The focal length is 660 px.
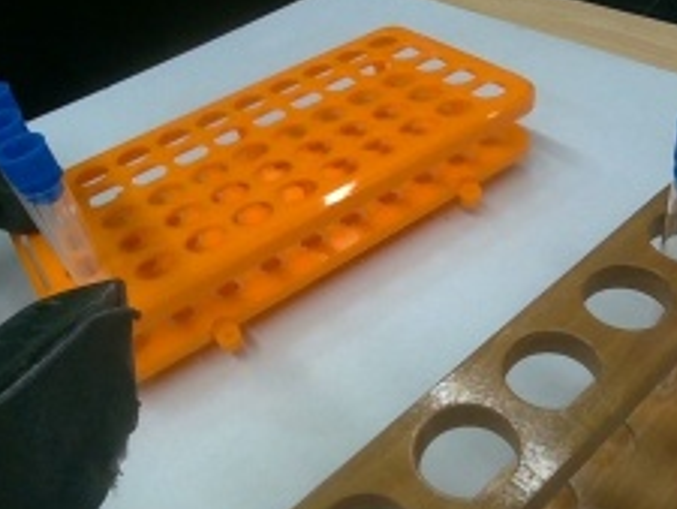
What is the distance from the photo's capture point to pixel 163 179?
0.31 metres

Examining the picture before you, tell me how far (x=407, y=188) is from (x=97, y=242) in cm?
14.3

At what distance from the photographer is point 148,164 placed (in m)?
0.33

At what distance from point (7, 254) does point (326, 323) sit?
201mm

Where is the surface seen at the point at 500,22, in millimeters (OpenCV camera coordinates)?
(122, -173, 486)

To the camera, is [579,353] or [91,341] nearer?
[91,341]

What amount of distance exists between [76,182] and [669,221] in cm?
27.3

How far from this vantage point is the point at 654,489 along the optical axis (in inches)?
7.56

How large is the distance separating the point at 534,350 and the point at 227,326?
149 millimetres

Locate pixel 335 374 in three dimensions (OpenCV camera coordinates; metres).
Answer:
(-0.001, 0.050, 0.269)

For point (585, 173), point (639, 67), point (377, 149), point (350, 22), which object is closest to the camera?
point (377, 149)

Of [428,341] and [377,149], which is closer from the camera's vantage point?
[428,341]

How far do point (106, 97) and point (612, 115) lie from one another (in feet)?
1.19

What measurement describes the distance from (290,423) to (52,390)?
0.632 feet

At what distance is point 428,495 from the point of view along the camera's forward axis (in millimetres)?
132

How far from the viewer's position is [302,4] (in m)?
0.58

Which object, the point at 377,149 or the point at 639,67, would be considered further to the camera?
the point at 639,67

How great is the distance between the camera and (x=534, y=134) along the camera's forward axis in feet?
1.22

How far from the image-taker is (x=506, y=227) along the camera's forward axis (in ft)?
1.03

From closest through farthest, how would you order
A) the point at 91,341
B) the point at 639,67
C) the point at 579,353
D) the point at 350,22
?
the point at 91,341
the point at 579,353
the point at 639,67
the point at 350,22

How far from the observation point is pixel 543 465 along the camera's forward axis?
0.13 metres

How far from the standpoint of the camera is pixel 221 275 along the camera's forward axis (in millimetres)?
265

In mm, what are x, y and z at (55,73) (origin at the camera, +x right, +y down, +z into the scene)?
(-441, -283, 1058)
